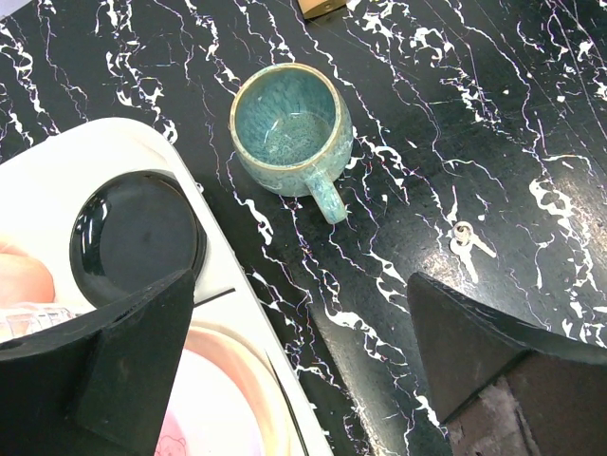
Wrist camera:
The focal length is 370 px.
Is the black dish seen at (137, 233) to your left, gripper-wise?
Yes
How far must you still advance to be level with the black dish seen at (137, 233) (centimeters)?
16.2 cm
